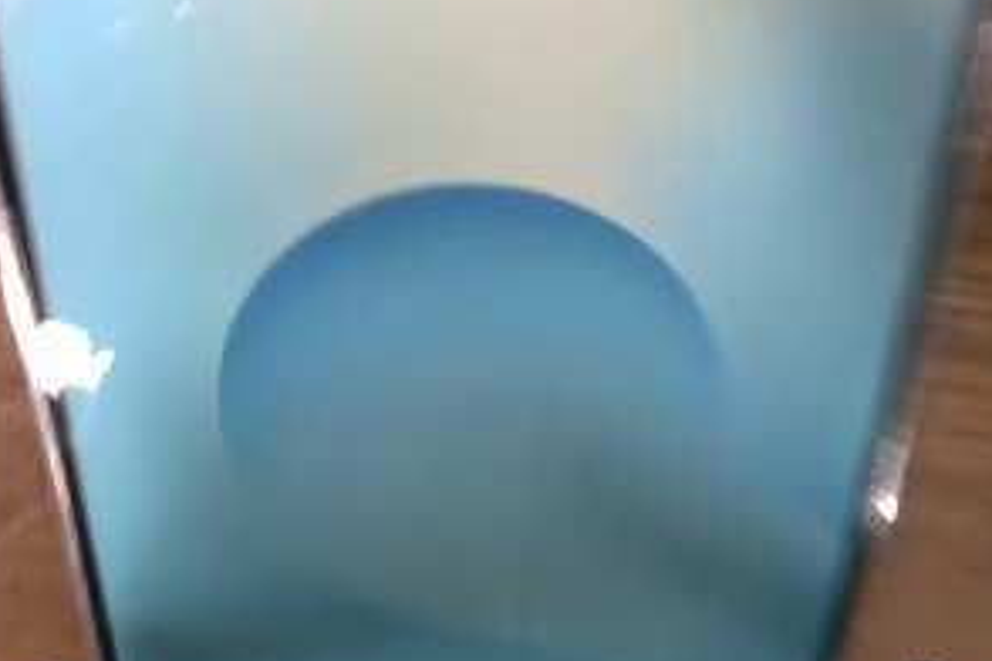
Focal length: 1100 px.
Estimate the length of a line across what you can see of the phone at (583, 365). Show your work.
Real size: about 7.6 cm
Opposite edges: (25, 355), (906, 372)
Apparent size = sqrt((906 - 25)^2 + (372 - 355)^2) = 881 px
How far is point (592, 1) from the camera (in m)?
0.08
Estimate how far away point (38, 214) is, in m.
0.09
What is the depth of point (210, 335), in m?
0.09
